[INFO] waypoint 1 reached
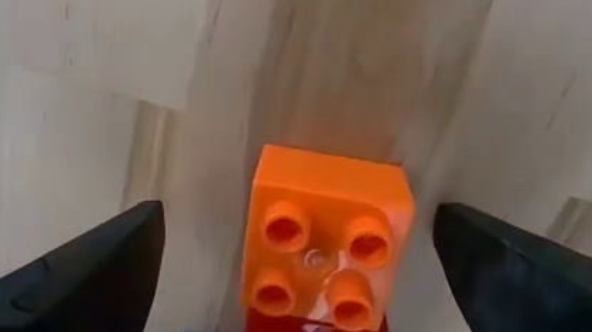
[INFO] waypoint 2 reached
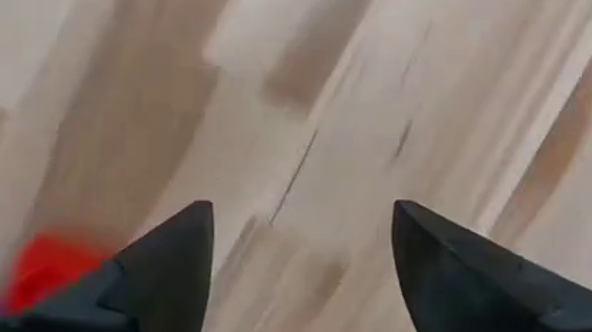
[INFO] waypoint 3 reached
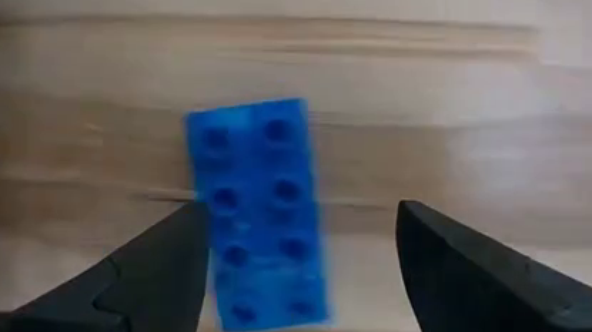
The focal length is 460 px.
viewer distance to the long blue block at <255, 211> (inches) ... 5.1
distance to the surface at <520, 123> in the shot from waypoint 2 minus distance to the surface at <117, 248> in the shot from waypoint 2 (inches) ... 1.0
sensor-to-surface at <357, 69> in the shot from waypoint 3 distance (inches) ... 5.7
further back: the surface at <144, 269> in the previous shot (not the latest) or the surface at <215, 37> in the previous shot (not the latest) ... surface at <215, 37> in the previous shot (not the latest)
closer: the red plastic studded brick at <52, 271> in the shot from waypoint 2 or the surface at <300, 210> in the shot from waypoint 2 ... red plastic studded brick at <52, 271> in the shot from waypoint 2
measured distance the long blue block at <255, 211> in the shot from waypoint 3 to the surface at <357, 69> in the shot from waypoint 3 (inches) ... 2.2
